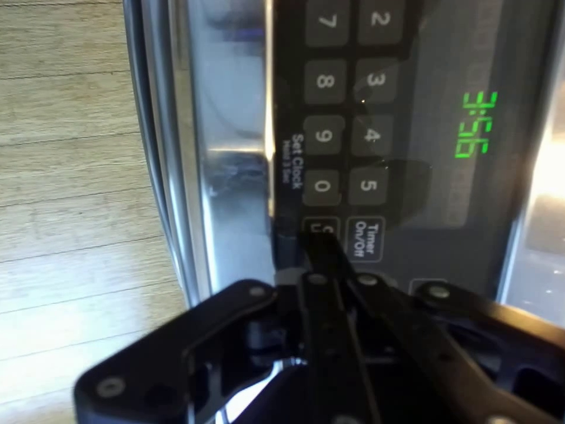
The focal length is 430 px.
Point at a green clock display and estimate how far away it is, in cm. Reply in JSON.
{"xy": [475, 127], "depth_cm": 15.4}
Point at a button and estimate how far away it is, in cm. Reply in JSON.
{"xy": [323, 71], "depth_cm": 14.7}
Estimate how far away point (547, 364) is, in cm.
9.7
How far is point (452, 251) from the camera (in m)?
0.17
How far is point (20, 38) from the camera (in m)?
0.88
